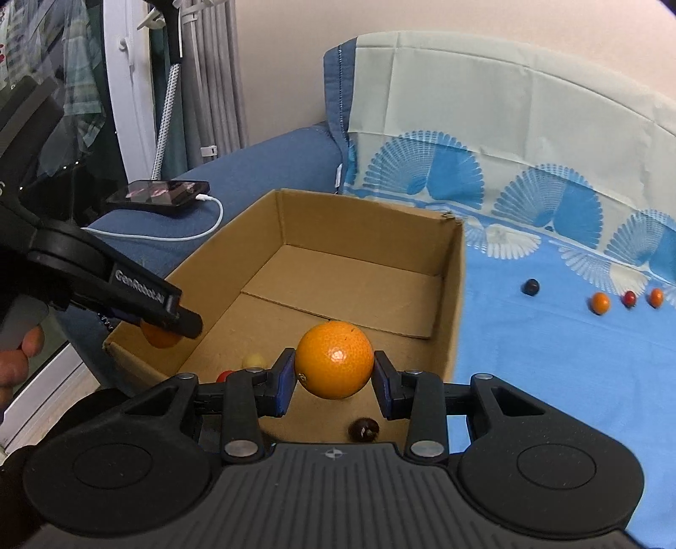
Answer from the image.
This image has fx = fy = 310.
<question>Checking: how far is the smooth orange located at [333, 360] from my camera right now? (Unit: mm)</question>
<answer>around 122 mm</answer>
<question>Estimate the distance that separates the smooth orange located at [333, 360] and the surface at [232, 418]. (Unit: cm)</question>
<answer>around 5.9 cm</answer>
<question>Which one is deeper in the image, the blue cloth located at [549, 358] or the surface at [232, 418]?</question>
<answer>the blue cloth located at [549, 358]</answer>
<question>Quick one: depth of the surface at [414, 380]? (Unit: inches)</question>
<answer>around 3.8 in</answer>
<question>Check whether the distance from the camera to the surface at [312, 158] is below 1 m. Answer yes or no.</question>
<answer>yes</answer>
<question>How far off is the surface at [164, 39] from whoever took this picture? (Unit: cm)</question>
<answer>around 59.6 cm</answer>
